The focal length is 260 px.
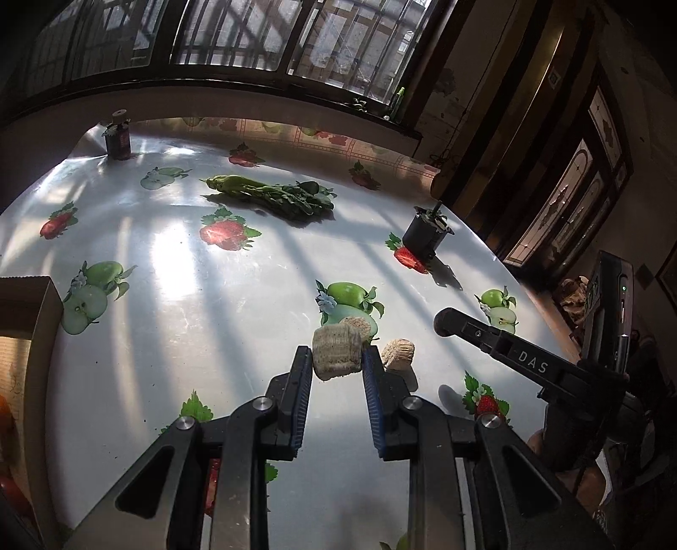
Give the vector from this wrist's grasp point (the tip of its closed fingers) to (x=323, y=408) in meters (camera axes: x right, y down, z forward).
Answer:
(-0.010, 0.058, 0.048)

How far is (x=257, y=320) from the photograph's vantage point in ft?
0.700

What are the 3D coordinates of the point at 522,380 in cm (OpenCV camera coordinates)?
(24.9, 12.9, 26.8)

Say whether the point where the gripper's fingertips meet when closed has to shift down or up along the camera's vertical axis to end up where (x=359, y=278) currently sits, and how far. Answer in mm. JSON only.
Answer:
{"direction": "up", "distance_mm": 42}

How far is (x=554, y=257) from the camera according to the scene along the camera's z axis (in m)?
2.650

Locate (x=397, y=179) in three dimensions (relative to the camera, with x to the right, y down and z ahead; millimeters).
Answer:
(146, -256, 582)

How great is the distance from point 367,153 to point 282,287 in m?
0.431

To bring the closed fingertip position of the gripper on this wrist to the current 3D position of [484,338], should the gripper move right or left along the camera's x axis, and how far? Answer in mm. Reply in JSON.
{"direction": "right", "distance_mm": 100}

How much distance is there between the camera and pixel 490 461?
0.158 feet

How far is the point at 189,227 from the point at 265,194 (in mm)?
118

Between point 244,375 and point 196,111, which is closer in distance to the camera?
point 244,375

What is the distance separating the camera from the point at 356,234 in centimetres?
37.1

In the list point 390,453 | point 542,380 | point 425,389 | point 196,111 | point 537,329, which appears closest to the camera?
point 390,453

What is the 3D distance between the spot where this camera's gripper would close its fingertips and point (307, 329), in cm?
9.9

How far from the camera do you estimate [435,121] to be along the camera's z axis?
1.101 metres

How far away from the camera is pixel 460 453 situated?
0.061 metres

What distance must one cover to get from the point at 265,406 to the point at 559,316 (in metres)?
3.723

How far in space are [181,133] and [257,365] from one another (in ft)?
1.700

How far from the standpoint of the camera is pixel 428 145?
3.929ft

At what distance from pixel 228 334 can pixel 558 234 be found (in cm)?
344.7

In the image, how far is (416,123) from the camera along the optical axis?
109.7 cm

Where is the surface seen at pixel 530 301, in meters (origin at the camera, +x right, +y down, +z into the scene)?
(0.317, 0.028, 0.341)

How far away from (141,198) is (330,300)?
29.5 cm

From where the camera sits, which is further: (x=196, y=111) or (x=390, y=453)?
(x=196, y=111)

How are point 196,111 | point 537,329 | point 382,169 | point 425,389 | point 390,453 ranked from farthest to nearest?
point 196,111
point 382,169
point 537,329
point 425,389
point 390,453

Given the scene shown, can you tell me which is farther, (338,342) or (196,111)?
(196,111)

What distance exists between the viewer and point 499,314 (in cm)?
34.7
